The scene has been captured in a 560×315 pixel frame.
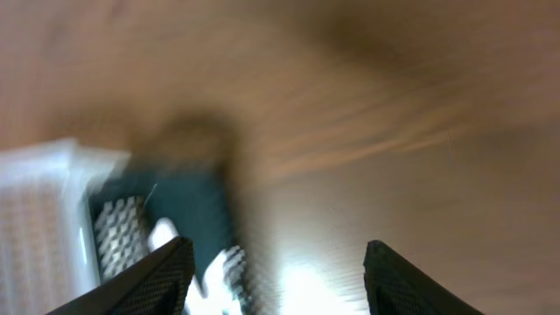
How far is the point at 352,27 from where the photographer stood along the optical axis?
12.22 inches

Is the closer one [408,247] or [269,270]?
[408,247]

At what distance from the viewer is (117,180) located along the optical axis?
34.5cm

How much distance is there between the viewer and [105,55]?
0.354 meters

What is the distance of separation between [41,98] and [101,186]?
0.150 m

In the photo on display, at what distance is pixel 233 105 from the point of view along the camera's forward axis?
1.082ft

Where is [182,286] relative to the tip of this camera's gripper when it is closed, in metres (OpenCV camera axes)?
(-0.030, 0.006, -0.006)

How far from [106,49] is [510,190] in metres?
0.488

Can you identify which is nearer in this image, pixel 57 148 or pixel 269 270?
pixel 269 270

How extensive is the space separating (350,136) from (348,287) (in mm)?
165

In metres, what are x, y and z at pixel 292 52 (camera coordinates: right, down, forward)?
(0.017, -0.117, 0.320)

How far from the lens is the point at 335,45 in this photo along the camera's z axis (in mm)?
313

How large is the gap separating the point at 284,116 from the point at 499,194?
237 millimetres

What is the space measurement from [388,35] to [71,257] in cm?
46.2

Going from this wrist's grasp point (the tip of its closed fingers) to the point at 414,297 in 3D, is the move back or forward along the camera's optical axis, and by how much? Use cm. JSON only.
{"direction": "back", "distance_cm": 3.1}

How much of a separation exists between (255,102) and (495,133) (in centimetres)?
25.5

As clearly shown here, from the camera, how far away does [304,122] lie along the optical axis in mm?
318

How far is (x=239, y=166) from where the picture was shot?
1.077 feet

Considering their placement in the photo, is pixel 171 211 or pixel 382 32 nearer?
pixel 382 32

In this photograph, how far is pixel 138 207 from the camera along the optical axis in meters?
0.329

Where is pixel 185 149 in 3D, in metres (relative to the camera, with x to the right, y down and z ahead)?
(-0.110, -0.008, 0.338)

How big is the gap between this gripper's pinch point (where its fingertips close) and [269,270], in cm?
24.7

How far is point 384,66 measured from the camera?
30.5cm

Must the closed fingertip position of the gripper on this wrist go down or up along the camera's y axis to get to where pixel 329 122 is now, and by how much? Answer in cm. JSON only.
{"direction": "up", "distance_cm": 7.2}

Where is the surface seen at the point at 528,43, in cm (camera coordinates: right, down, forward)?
(25.4, -11.4, 28.5)
